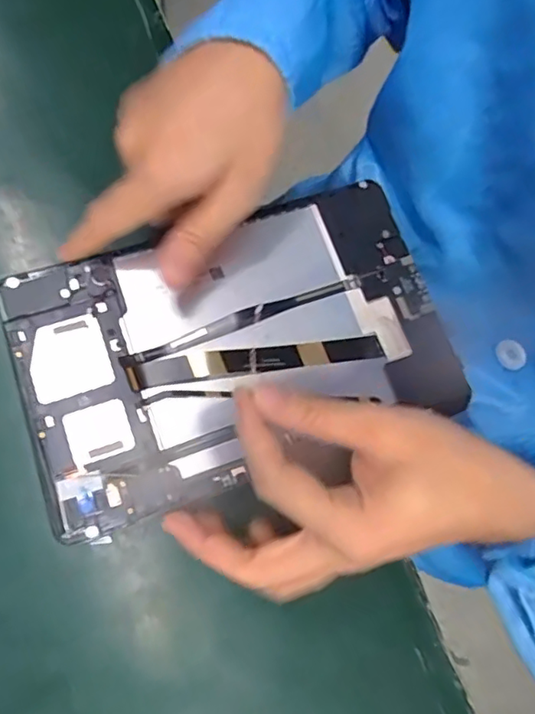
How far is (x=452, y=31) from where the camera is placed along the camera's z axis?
30.0 centimetres

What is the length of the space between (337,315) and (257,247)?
0.064 meters

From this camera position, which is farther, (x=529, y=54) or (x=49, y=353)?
(x=49, y=353)

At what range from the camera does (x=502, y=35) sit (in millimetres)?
279

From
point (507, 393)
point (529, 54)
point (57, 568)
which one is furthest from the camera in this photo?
point (507, 393)

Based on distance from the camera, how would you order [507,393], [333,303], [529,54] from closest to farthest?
[529,54]
[333,303]
[507,393]

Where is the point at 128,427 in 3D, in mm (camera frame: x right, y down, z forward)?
(-77, 38, 309)

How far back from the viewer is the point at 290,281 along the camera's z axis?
34.5 centimetres

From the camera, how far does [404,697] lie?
12.72 inches

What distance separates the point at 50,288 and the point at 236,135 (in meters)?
0.135

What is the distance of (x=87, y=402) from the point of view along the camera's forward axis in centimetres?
31.0

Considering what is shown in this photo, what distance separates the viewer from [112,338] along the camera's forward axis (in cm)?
32.0

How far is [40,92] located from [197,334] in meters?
0.229

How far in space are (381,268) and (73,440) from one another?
0.679 feet

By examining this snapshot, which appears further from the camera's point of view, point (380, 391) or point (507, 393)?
point (507, 393)

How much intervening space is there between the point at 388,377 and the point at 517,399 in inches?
3.83

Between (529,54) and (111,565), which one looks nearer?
(529,54)

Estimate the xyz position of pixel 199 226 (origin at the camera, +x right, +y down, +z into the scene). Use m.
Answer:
(-0.037, -0.070, 0.299)

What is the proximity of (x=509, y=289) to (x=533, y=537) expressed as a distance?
149mm

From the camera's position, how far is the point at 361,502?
0.258 meters

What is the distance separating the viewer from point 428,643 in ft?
1.082

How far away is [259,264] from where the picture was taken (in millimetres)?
343

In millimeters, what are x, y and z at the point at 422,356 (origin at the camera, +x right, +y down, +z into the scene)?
(90, -1, 344)
